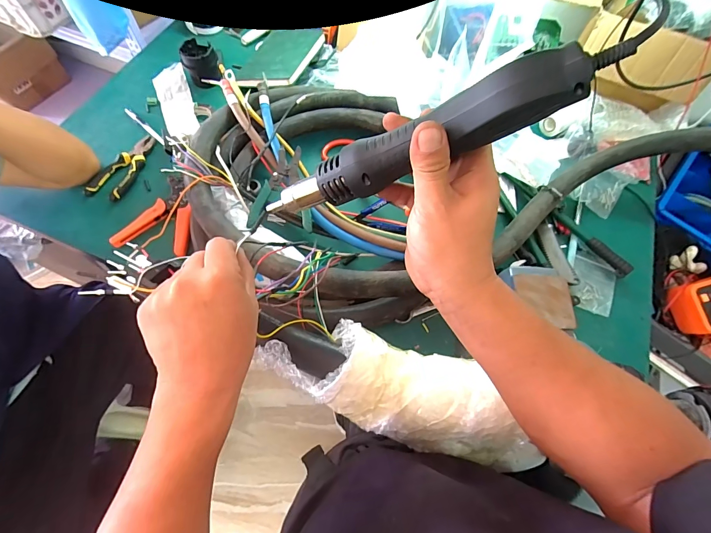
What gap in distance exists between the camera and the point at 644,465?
0.23m

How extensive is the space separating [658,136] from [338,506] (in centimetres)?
78.3

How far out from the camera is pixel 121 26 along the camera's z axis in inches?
33.72

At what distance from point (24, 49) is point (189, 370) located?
2365 millimetres

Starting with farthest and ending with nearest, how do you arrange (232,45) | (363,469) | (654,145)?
(232,45) > (654,145) > (363,469)

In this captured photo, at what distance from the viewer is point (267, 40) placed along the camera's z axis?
883 mm

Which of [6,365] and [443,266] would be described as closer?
[443,266]

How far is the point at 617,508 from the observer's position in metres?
0.26

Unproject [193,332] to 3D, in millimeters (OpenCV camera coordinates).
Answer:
(-107, 43, 235)

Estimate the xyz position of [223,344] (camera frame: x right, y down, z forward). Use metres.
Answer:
(-0.090, 0.053, 0.241)

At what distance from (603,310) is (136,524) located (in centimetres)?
69.7

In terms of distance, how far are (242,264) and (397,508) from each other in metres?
0.23

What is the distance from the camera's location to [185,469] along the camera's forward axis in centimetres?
22.7

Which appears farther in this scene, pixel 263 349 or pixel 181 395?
pixel 263 349

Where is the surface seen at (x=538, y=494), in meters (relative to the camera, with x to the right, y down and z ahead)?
(0.137, 0.171, 0.266)

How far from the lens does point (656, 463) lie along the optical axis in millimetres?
227

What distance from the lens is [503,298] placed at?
247 mm

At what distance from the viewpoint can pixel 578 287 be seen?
634 millimetres

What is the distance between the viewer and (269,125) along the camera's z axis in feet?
2.20

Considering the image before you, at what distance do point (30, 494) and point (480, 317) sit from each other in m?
0.94

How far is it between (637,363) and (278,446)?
1.13m

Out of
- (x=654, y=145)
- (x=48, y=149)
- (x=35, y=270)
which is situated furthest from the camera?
(x=35, y=270)
